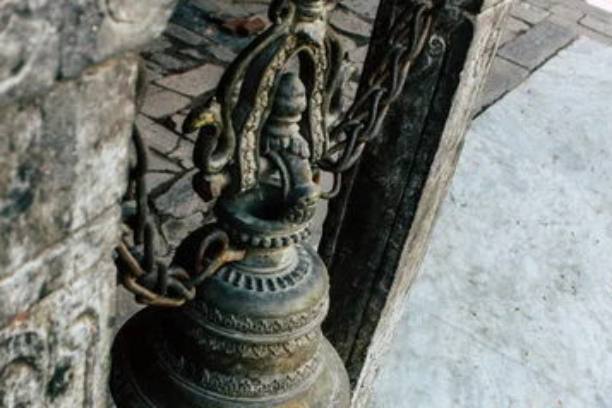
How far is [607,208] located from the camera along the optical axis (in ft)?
16.1

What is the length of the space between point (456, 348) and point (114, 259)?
287cm

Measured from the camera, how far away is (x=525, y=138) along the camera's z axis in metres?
5.36

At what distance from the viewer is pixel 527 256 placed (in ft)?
14.3

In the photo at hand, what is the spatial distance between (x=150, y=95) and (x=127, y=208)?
3.83 metres

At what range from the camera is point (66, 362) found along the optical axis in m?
0.97

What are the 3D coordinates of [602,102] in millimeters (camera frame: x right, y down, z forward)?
(2114, -723, 6062)

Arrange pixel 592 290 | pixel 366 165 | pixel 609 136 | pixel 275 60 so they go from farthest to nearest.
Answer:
pixel 609 136
pixel 592 290
pixel 366 165
pixel 275 60

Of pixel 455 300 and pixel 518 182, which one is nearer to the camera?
pixel 455 300

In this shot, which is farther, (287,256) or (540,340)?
(540,340)

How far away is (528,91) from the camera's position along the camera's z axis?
5.93m

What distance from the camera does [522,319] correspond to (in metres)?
3.93

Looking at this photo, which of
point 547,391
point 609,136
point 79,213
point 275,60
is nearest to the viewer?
point 79,213

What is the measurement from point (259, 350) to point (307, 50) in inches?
18.5

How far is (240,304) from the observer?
1.22 m

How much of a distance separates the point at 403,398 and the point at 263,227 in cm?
232

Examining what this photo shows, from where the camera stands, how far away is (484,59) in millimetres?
1846

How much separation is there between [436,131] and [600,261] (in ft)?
9.63

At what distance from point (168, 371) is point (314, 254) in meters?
0.31

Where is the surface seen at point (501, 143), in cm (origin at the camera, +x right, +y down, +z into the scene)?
(121, -37, 523)

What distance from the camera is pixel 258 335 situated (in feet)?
4.02

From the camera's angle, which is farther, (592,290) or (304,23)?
(592,290)

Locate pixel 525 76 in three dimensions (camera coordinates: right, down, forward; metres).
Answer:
(1.58, -0.92, 6.14)
